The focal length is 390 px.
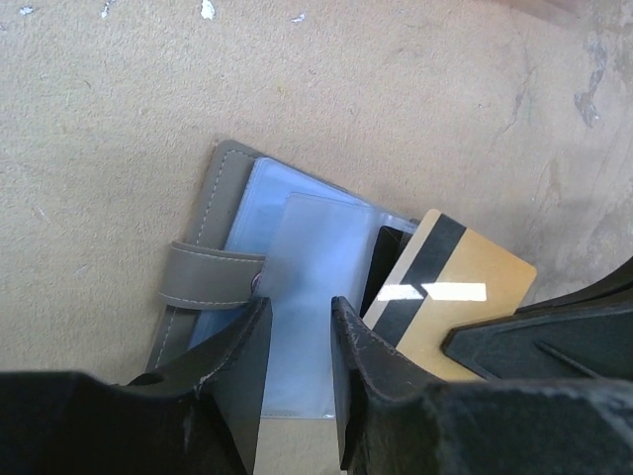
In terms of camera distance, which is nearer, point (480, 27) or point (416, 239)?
point (416, 239)

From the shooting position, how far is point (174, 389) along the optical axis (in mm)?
64

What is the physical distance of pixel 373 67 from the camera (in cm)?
17.4

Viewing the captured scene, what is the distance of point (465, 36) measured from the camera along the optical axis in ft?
0.662

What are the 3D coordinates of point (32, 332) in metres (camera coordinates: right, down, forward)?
(-0.092, 0.029, 0.120)

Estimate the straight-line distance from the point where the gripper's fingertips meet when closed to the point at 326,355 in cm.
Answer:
3.3

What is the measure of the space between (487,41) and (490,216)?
99 mm

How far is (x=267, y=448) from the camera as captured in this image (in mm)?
172

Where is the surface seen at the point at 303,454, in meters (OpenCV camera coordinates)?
(-0.009, 0.103, 0.184)

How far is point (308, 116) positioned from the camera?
6.31 inches

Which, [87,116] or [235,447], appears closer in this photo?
[235,447]

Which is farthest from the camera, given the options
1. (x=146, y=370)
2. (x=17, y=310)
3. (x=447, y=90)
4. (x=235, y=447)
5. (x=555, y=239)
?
(x=555, y=239)

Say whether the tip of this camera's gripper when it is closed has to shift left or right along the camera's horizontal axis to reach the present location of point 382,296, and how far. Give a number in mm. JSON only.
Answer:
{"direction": "right", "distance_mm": 32}

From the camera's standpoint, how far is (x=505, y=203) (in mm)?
239

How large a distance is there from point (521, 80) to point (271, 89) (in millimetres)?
167

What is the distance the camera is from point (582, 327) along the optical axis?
15.2 cm

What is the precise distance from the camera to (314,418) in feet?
0.568

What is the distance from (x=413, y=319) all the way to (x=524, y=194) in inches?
5.76

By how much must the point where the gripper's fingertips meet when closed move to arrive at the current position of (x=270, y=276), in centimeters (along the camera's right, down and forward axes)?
(-1.1, -1.1, 0.1)

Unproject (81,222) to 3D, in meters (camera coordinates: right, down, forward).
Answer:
(-0.078, -0.006, 0.123)

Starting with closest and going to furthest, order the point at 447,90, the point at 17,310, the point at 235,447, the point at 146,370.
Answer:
the point at 235,447, the point at 17,310, the point at 146,370, the point at 447,90

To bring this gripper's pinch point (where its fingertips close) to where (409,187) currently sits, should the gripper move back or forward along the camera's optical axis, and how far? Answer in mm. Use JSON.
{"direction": "forward", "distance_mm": 47}

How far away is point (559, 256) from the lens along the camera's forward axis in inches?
11.07

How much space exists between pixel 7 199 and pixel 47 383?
109 millimetres

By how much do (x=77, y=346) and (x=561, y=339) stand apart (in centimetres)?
18.0

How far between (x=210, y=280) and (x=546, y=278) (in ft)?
0.814

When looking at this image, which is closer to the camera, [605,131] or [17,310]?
[17,310]
